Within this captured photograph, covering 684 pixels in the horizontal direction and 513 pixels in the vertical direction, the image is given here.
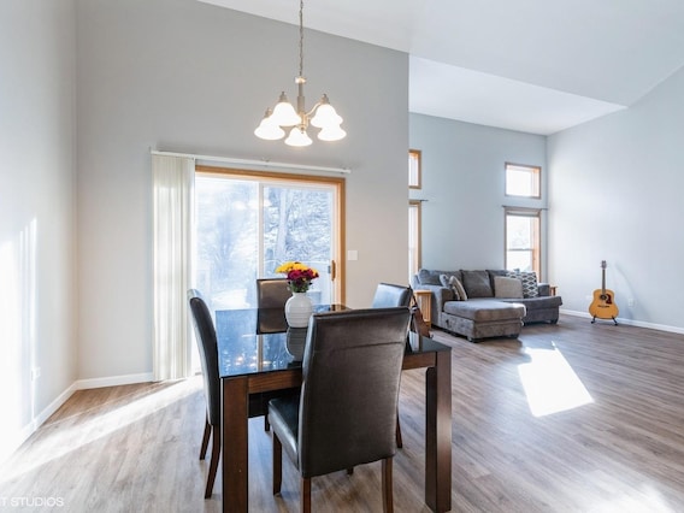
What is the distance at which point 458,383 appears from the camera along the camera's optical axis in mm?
3321

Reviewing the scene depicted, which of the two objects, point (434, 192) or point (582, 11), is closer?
point (582, 11)

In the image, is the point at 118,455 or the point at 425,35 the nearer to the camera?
the point at 118,455

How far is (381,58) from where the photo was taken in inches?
168

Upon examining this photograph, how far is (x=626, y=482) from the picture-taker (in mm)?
1874

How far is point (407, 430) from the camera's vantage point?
2473mm

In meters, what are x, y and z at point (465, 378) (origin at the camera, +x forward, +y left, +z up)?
(3.45, -1.21, -1.19)

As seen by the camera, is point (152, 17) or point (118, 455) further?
point (152, 17)

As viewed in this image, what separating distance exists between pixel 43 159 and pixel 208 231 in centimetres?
139

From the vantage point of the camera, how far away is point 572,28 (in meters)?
4.28

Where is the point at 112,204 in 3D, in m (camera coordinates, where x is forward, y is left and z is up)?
(3.29, 2.08, 0.48)

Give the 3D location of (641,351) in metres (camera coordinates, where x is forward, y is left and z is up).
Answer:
(4.32, -3.70, -1.17)

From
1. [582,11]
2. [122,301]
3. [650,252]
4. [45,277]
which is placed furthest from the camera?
[650,252]

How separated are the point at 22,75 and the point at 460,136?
6.06m

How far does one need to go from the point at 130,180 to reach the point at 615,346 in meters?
5.93

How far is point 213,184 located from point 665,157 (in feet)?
21.4

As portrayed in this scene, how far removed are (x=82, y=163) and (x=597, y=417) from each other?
4688mm

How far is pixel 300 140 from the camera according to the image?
232 centimetres

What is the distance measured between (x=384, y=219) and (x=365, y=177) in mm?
560

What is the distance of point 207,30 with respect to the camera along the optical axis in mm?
3557

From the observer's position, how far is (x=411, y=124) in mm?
6140

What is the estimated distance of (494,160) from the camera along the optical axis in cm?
684

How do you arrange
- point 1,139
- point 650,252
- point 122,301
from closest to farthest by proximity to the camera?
point 1,139, point 122,301, point 650,252
